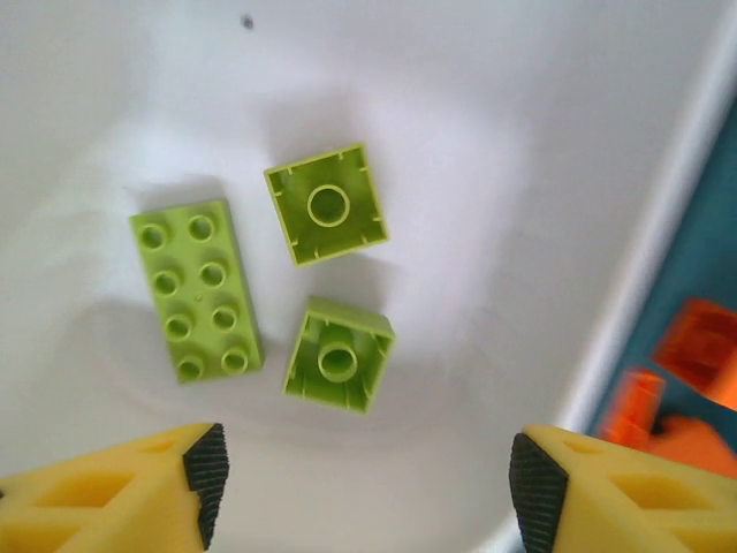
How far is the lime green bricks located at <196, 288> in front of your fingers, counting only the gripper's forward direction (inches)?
2.7
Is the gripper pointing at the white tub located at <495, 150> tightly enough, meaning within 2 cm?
no
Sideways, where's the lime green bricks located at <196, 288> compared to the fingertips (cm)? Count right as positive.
-5.9
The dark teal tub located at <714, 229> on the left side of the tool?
no
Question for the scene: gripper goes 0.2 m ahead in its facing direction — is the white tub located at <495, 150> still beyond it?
no
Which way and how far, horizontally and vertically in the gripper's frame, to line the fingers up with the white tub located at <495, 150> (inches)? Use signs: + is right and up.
[1.8, 1.7]
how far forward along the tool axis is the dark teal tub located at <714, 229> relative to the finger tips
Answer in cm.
10.2
